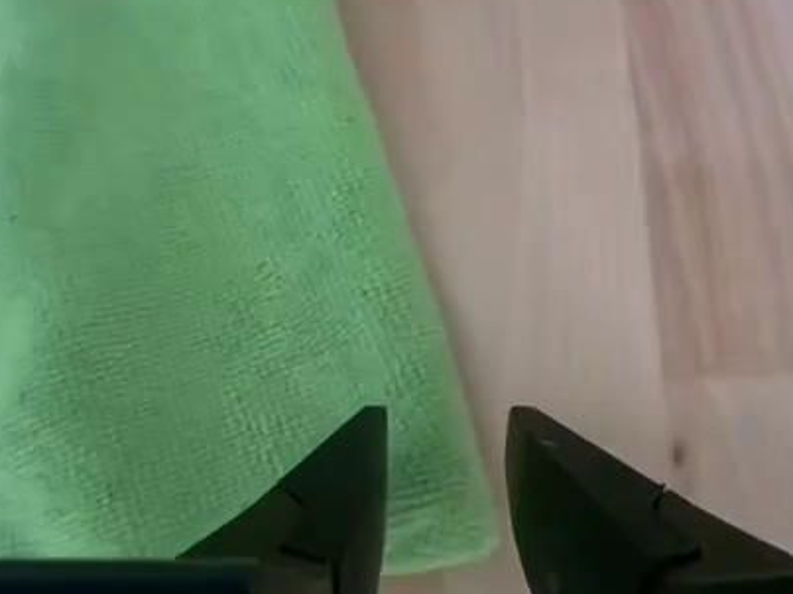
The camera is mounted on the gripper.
jaws-to-green towel at <97, 292> translation: 0.076 metres left / 0.015 metres up / 0.043 metres forward
